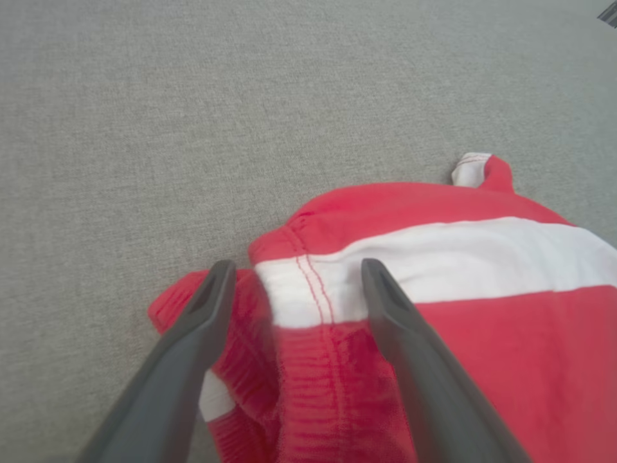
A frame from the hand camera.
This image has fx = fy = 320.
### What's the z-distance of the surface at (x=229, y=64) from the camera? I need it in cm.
Looks like 19.2 centimetres.

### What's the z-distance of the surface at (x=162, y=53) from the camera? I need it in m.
0.183 metres.

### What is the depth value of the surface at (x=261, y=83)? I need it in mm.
Around 192 millimetres.

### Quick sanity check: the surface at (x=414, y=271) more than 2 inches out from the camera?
Yep.

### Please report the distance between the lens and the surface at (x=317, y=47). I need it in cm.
Roughly 21.9 centimetres from the viewpoint.

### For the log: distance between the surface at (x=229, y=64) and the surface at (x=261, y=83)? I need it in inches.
Straight line: 0.9 inches.

